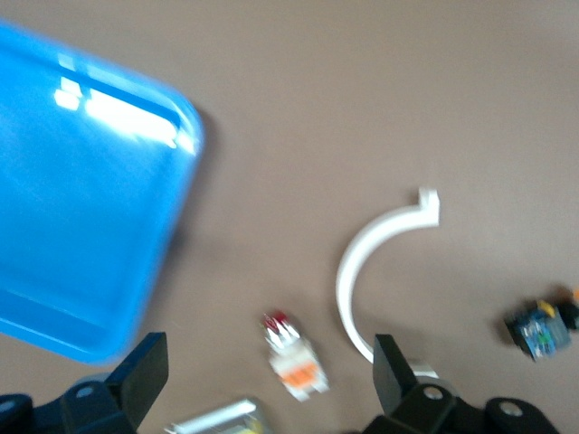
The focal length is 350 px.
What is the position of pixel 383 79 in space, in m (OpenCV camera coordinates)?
(0.084, -0.132, 0.324)

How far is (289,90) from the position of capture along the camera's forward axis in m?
0.325

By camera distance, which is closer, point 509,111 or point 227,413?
point 509,111

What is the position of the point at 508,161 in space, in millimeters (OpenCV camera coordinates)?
(205, -56, 329)

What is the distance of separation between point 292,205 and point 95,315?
0.734 feet

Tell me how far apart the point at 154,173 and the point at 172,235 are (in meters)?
0.062

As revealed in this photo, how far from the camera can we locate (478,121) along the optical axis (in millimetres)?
326

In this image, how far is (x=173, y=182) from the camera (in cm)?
30.6

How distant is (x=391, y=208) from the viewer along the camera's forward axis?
33.5 cm

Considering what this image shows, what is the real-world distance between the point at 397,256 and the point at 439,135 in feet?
0.397

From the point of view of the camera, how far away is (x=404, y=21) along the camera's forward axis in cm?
31.9

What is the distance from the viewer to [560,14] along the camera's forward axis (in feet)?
1.028

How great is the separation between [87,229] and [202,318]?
0.142m

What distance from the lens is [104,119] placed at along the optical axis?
328mm

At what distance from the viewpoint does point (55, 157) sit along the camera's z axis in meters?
0.332

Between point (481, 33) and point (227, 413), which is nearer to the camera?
point (481, 33)

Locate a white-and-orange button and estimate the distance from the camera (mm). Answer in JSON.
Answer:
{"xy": [294, 357], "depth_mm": 321}
